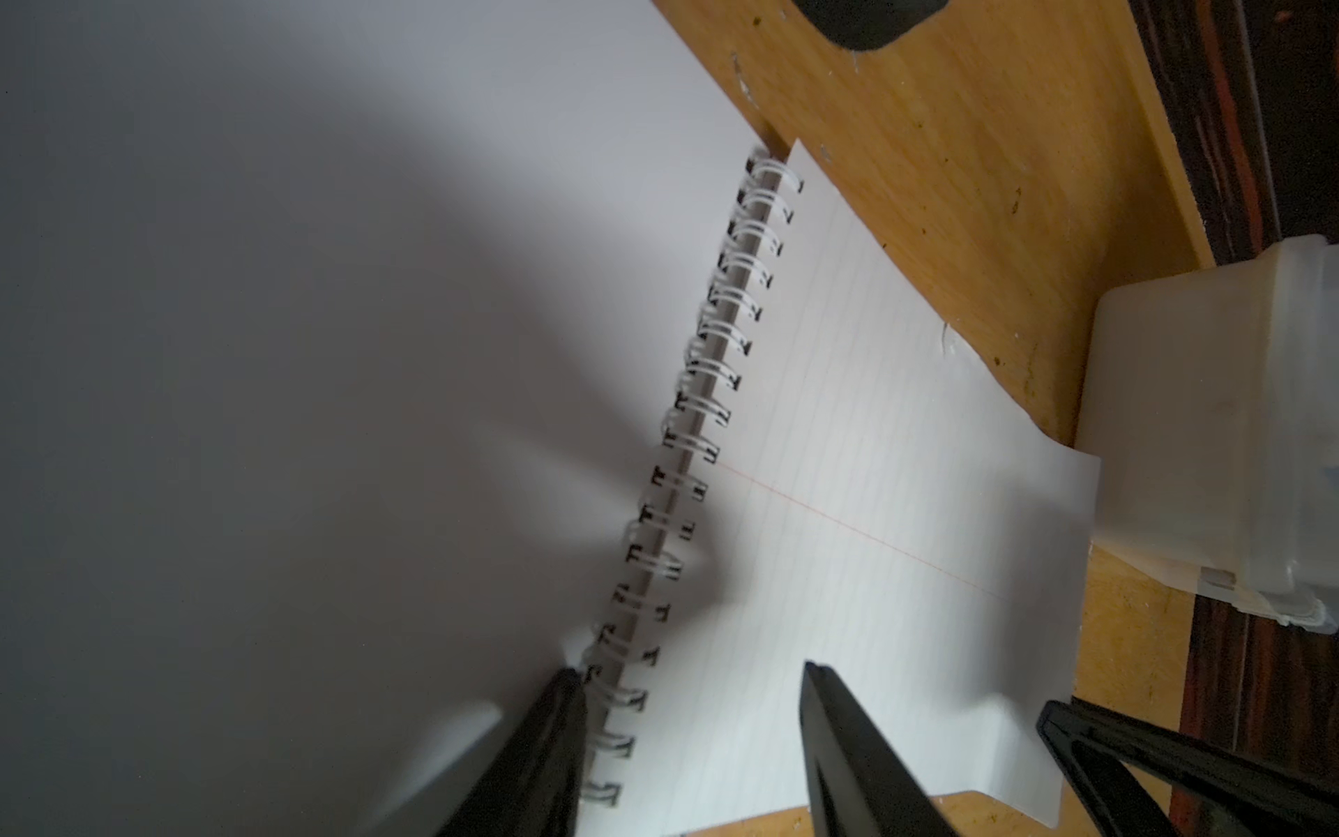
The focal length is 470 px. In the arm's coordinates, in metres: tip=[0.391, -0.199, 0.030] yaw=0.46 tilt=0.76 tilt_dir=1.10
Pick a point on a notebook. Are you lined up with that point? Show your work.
Notebook: pixel (379, 298)
Spot straight below the gripper: (645, 657)
Gap right in the picture ≈ -0.048 m
Gap up in the picture ≈ 0.070 m
Picture right, in the arm's axes = (cos(yaw), sin(yaw)) = (cos(0.46), sin(0.46)) = (0.896, 0.444)
Picture up, in the arm's axes = (-sin(yaw), cos(yaw)) = (-0.444, 0.896)
Move = gap right × picture right + gap up × picture up = -0.048 × (0.896, 0.444) + 0.070 × (-0.444, 0.896) = (-0.074, 0.041) m
Goal = tip + move = (0.391, -0.199) + (-0.074, 0.041) = (0.317, -0.158) m
Length of the move = √((-0.074)² + 0.041²) = 0.085 m
Lined up (within 0.02 m)? 0.085 ≥ 0.02, so no
